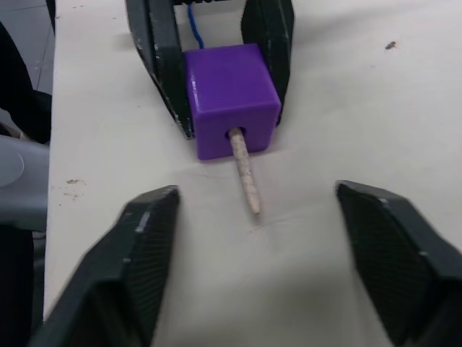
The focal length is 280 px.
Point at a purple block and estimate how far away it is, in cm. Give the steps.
Pixel: (232, 92)
Opposite edges: (190, 106), (275, 93)
Apparent span = √((275 - 190)² + (106 - 93)²) = 86 px
Real span ≈ 2.8 cm
Depth = focal length × real span / apparent span = 280 × 2.8 / 86 = 9.1 cm
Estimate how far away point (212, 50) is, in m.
0.103
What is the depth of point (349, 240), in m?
0.095
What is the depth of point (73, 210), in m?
0.101
